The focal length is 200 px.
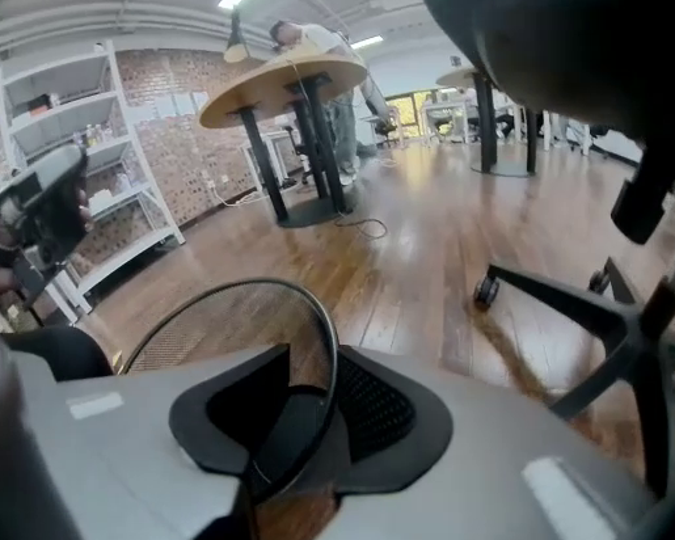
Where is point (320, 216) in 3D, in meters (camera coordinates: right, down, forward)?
(-0.094, -0.301, 1.089)

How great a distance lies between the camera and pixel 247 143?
87.80 inches

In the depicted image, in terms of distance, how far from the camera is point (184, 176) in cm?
162.5

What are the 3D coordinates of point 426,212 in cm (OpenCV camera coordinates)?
(42.6, -26.4, 88.2)

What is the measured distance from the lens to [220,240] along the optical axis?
1.192 meters

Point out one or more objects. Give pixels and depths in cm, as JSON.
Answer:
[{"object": "round table", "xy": [290, 77], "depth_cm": 56.1}]

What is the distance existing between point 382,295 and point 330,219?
622 millimetres

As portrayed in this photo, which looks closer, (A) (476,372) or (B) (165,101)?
(A) (476,372)

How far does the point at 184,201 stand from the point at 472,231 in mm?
2454

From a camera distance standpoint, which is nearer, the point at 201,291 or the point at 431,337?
the point at 431,337

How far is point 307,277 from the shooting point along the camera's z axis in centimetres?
68.5

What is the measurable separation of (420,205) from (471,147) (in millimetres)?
2451

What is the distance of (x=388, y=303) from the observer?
0.515 meters

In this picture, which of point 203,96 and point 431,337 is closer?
point 431,337

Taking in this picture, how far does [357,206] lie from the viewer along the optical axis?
44.44 inches

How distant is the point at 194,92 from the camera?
1420mm

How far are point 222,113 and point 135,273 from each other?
136.7cm

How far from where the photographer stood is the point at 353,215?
1.024 meters
